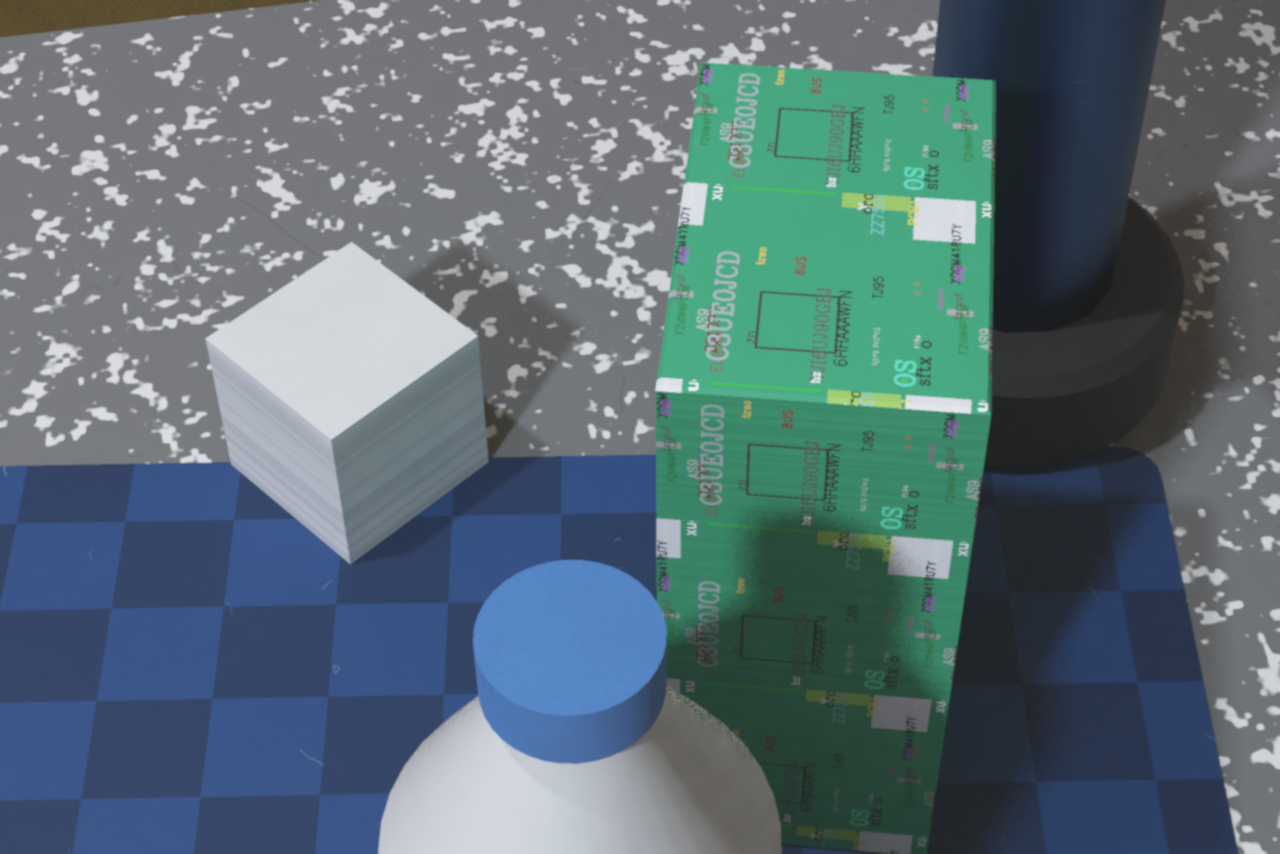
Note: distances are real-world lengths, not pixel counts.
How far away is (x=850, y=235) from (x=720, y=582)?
7.6 centimetres

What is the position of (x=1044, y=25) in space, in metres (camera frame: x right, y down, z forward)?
(0.093, -0.092, 0.564)

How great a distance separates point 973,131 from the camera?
51.0cm

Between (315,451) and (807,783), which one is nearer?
(807,783)

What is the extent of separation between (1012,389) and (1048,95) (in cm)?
8.5

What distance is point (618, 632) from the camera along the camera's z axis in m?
0.381

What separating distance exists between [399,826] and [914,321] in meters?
0.141

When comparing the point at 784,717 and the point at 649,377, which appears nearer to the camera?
the point at 784,717

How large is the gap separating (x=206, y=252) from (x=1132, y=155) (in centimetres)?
26.9

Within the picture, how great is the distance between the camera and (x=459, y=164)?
0.737m

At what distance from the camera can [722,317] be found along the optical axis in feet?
1.559

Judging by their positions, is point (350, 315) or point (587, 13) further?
point (587, 13)

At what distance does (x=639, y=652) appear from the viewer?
1.240ft

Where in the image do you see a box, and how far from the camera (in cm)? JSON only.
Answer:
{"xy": [827, 430], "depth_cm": 46.7}

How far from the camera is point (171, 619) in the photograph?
24.57 inches

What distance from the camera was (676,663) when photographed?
528mm

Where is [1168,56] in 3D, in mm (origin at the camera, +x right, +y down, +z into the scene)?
(165, -116, 767)

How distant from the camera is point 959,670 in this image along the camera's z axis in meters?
0.611
